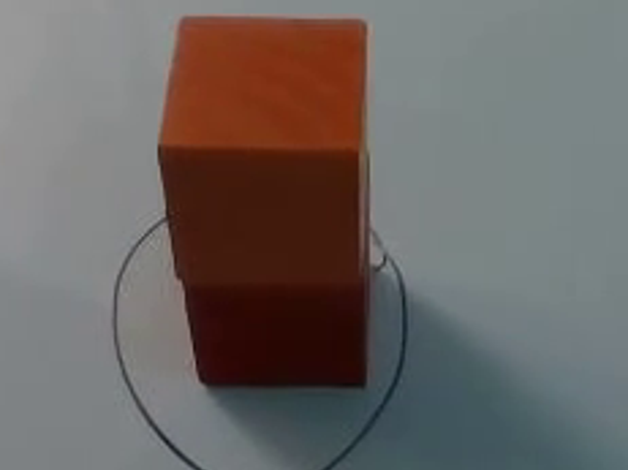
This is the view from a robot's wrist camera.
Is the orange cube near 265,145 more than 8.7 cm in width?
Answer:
no
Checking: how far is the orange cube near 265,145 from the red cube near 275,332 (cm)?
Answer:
7.3
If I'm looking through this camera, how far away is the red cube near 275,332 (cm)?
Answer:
45.3
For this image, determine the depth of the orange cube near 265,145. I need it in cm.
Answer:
39.5
